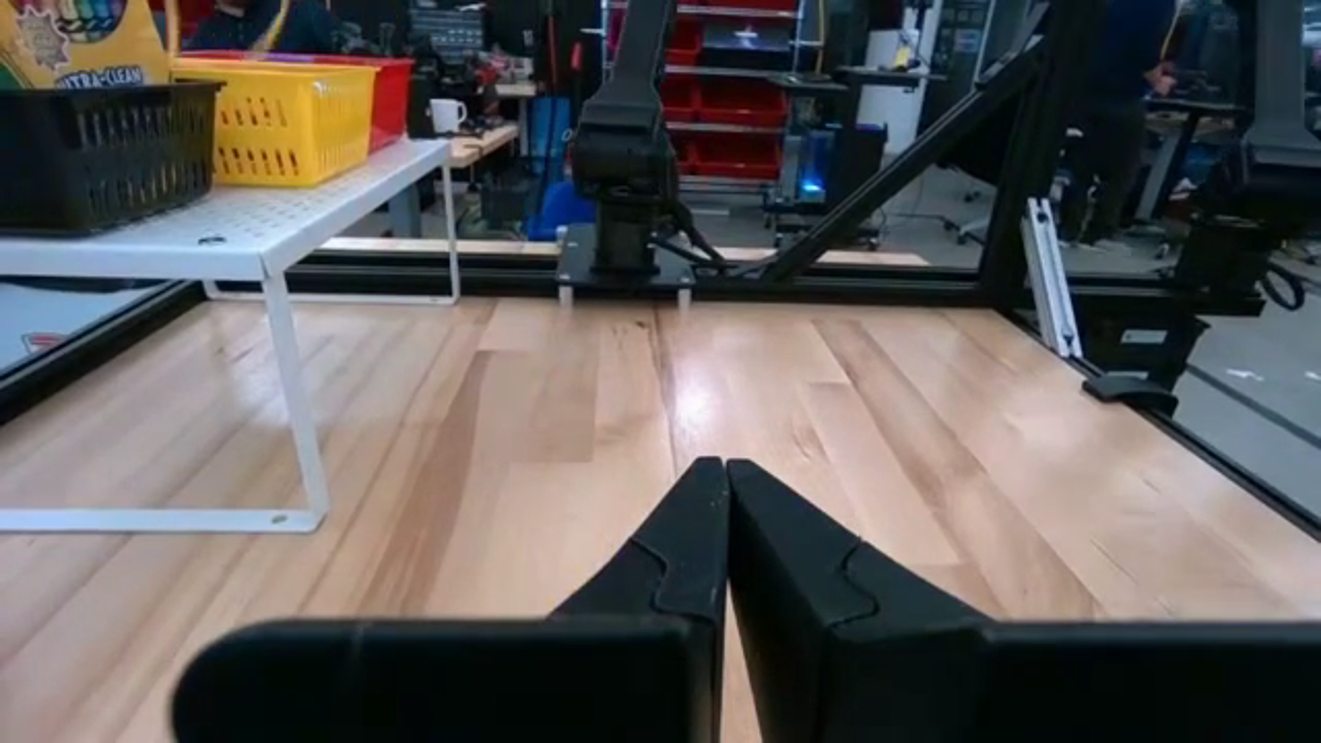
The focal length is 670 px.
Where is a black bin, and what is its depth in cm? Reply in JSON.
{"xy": [108, 147], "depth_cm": 26.0}
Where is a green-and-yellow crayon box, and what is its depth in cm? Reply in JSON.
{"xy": [75, 42], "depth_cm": 25.4}
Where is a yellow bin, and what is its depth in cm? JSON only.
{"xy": [292, 106], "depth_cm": 33.3}
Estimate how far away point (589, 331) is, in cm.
55.2
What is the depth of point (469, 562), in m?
0.303
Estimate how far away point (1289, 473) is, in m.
1.867
